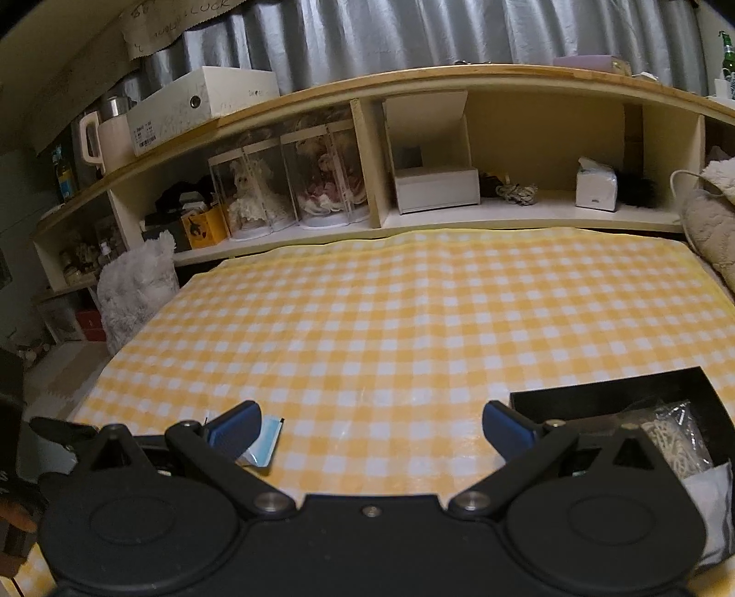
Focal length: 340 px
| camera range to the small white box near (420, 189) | 65.3 centimeters |
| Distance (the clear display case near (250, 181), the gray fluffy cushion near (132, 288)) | 38.2 centimeters |
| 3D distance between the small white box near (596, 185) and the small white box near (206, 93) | 79.3 centimeters |
